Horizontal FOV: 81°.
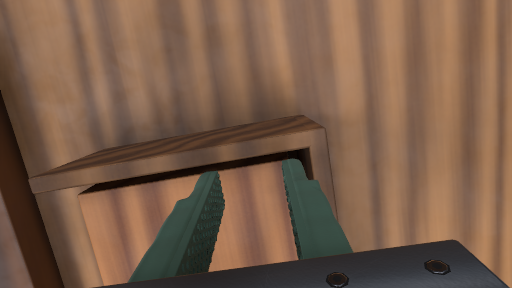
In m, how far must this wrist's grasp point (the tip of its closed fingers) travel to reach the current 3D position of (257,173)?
0.049

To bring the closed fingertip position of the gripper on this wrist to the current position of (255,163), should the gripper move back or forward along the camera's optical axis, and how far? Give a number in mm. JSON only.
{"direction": "forward", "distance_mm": 50}

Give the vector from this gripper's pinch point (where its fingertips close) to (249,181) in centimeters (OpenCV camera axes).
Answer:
(-0.3, 0.5, 5.0)

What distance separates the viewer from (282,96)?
1.035ft

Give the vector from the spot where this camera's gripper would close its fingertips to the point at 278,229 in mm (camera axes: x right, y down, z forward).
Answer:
(20, 45, 57)

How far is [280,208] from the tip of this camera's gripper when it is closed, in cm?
6.4

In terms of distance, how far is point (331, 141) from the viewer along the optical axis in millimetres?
324

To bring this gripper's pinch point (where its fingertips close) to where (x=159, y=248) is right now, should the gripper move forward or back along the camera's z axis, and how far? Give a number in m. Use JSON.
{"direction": "back", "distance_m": 0.078}

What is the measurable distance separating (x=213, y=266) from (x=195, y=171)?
81mm

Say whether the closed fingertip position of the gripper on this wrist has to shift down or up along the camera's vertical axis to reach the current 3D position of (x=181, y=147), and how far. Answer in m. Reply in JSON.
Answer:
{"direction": "up", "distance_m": 0.022}

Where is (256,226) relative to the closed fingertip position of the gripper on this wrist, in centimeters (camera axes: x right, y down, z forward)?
(0.2, 4.2, 5.7)

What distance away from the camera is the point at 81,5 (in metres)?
0.301

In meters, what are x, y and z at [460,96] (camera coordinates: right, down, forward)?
(0.215, -0.050, 0.314)

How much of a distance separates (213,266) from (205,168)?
82 mm

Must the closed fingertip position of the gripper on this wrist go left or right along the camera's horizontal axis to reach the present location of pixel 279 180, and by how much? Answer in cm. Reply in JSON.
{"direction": "right", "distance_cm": 2.0}

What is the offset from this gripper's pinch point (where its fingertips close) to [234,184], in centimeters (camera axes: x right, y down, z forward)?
(-1.5, 0.8, 5.0)

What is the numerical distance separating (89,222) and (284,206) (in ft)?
0.519

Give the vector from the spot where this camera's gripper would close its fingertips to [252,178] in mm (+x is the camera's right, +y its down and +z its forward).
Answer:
(-1, 3, 49)

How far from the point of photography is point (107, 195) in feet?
0.778

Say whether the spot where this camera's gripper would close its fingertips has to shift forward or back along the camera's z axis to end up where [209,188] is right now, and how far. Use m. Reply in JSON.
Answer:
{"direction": "back", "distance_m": 0.029}
